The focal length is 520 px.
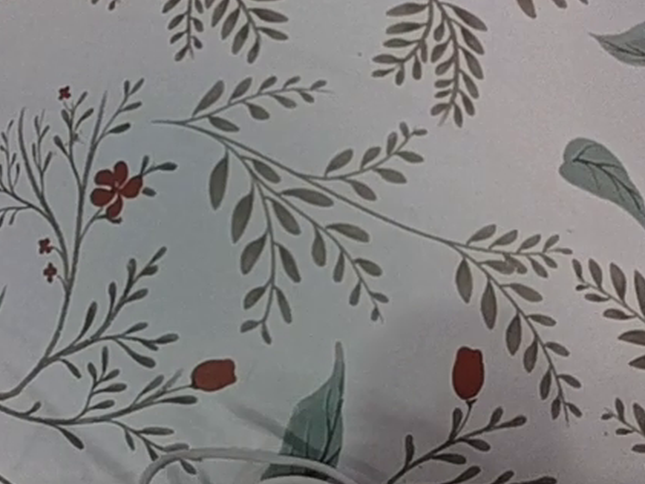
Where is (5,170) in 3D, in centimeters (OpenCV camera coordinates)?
(-8.2, -1.9, 11.8)

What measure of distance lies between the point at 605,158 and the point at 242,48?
3.24 inches

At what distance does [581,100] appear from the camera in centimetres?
9.9

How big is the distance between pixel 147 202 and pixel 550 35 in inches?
3.80

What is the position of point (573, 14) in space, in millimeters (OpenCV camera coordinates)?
(58, -51, 102)

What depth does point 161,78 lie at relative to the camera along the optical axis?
0.114 meters

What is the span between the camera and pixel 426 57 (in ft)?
0.347

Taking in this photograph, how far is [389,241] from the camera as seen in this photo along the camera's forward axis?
101mm

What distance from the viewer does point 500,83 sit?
10.2cm

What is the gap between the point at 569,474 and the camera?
0.289 feet

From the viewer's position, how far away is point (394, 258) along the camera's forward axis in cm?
10.0

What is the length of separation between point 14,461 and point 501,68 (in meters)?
0.146

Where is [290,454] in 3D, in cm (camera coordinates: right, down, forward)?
(-0.6, 4.2, 9.7)

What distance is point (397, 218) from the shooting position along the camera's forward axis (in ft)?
0.332

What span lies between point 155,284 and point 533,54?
9.5cm

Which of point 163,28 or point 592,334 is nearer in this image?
point 592,334

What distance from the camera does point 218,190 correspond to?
108 millimetres

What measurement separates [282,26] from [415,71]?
0.032 metres

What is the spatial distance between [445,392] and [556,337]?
0.080ft
